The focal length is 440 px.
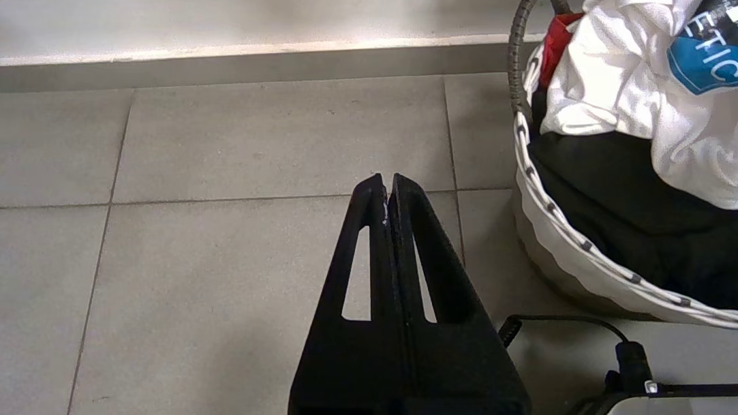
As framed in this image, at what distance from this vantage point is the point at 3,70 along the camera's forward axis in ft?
2.540

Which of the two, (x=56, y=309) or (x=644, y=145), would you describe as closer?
(x=644, y=145)

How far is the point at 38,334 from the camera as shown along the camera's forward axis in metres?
0.666

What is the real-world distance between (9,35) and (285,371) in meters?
0.725

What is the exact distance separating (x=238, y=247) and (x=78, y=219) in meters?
0.291

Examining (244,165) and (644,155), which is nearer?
(644,155)

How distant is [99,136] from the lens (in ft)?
2.603

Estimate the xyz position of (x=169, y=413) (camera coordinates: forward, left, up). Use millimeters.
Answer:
(627, 292, -302)

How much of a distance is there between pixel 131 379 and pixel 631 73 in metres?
0.740

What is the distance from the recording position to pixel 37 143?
0.788m

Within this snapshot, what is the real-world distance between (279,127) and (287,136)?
0.026 metres

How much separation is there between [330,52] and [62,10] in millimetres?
431

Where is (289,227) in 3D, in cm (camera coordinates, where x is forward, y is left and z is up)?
(73.1, 13.4, -3.3)

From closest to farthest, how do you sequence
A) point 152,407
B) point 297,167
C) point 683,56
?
point 683,56 < point 152,407 < point 297,167

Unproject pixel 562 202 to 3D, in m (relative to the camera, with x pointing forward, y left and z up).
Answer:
(0.406, -0.174, 0.005)

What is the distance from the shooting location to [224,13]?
0.689m

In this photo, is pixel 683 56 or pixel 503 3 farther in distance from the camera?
pixel 503 3

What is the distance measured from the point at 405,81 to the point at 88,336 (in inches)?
27.07

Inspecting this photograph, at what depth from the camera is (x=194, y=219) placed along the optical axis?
0.736 metres

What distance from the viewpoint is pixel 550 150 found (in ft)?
1.340

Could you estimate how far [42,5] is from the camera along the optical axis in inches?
25.95

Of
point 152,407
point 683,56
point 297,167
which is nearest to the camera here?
point 683,56

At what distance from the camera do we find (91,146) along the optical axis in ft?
2.581
